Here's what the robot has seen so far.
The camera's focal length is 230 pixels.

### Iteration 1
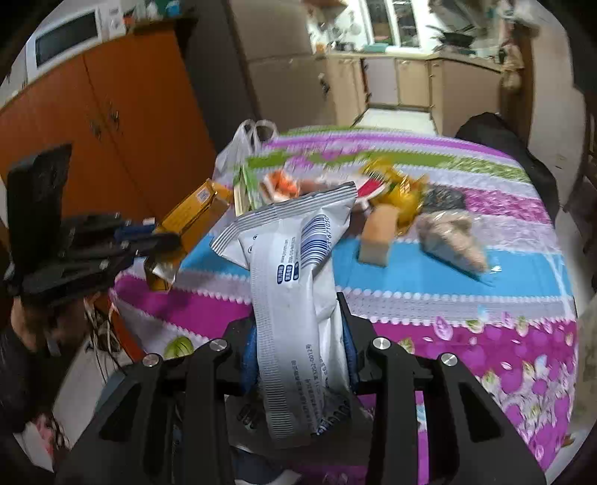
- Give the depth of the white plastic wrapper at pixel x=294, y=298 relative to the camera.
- 0.085 m
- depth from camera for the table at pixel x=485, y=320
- 0.138 m
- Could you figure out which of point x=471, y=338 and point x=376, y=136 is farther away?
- point x=376, y=136

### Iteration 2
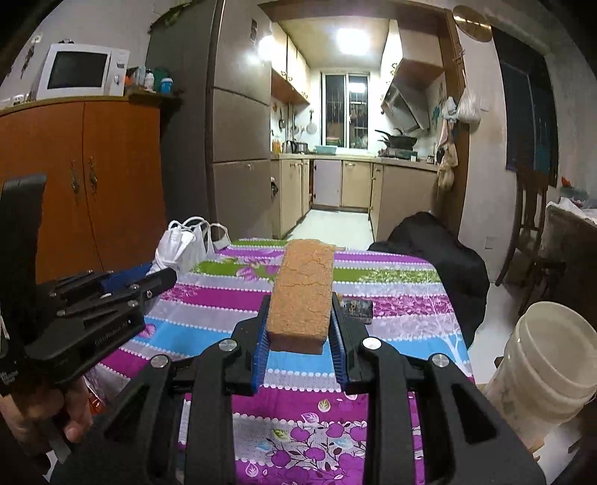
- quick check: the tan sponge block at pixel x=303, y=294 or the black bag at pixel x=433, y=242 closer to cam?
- the tan sponge block
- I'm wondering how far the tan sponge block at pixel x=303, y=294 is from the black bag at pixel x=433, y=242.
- 1.372 m
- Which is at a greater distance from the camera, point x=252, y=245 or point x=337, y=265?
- point x=252, y=245
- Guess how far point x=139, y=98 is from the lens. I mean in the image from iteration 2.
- 0.613 m
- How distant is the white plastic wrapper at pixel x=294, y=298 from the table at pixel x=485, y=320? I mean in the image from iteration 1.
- 0.172 m
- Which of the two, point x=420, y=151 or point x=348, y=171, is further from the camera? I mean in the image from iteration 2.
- point x=348, y=171
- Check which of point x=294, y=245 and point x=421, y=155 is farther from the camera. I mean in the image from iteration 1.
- point x=421, y=155
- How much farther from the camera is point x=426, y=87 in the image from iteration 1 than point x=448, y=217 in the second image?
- 0.587 m
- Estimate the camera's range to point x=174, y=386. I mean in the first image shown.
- 0.062 m
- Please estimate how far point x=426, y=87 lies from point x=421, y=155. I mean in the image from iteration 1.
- 2.799 m
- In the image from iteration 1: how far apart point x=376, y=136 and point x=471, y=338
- 0.422 m
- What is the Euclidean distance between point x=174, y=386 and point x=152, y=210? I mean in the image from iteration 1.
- 0.858 m
